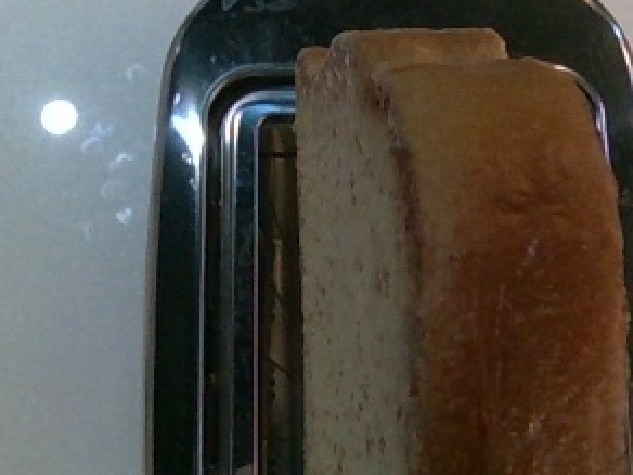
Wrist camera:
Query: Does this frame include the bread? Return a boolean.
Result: True
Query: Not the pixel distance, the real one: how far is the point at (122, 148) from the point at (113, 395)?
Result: 13.2 cm.
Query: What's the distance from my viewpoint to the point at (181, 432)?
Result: 24.7 cm.
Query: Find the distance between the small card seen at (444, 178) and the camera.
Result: Not in the image.
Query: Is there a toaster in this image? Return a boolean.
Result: True
